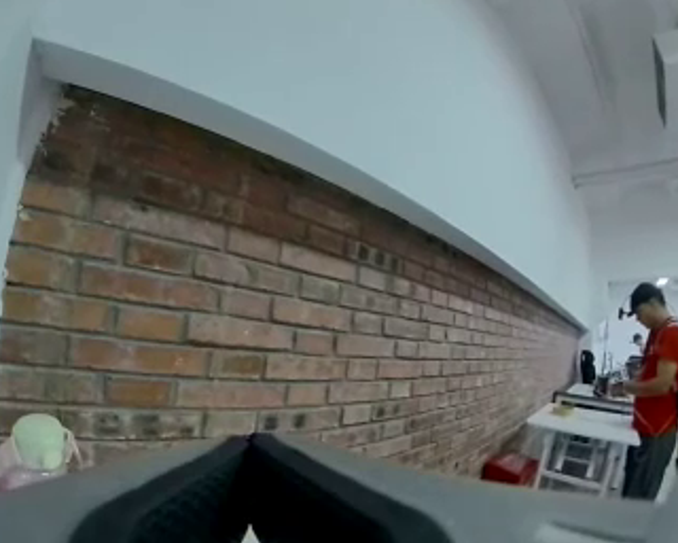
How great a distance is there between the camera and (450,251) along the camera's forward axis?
1179mm

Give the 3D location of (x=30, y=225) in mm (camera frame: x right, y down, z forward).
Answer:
(-436, -72, 322)

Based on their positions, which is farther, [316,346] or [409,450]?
[409,450]

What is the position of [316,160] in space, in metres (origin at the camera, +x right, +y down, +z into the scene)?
(-0.035, -0.203, 0.571)

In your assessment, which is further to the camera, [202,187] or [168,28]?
[202,187]

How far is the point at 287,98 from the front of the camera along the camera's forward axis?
48.2cm

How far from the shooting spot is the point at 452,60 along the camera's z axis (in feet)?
3.26

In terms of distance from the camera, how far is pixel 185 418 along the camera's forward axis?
0.48m

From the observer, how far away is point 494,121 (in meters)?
1.22

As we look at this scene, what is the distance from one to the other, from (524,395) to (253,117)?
2.27 metres

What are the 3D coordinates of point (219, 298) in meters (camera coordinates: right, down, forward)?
(-0.212, 0.048, 0.543)

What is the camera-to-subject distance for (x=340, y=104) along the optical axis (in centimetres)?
57.0

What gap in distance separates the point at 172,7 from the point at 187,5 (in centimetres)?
2.6

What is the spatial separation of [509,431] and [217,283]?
199.3cm

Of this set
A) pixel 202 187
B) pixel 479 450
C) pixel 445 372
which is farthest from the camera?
pixel 479 450

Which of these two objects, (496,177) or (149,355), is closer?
(149,355)

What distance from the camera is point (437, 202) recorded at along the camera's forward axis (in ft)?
2.63

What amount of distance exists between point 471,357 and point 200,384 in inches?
44.46

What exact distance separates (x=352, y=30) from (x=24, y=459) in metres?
0.94

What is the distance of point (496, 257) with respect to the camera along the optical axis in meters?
1.13

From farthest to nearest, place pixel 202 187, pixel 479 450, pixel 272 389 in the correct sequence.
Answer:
pixel 479 450
pixel 272 389
pixel 202 187

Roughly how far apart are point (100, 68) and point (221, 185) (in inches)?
11.41

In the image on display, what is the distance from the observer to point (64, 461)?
0.875 ft
